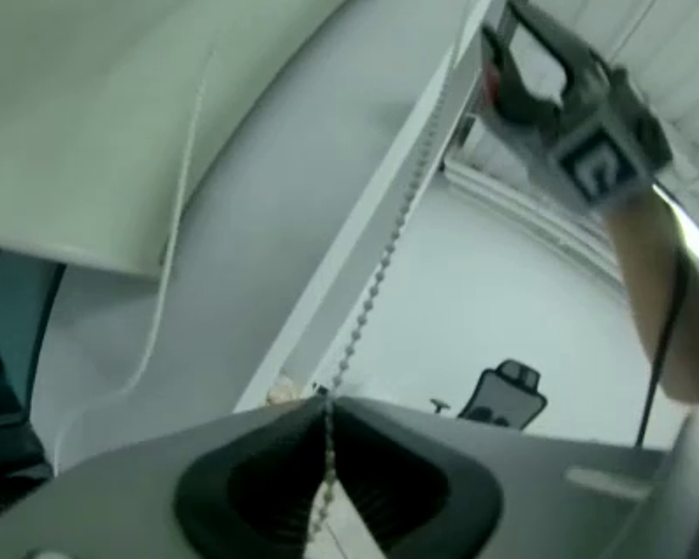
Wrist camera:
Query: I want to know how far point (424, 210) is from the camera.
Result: I'd estimate 99.2 in.
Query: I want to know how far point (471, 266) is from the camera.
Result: I'd estimate 96.4 in.
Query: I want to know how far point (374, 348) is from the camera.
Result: I'd estimate 93.9 in.
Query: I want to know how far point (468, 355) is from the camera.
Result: I'd estimate 92.7 in.
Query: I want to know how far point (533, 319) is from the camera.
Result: I'd estimate 93.3 in.
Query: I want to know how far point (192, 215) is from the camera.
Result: I'd estimate 10.0 in.
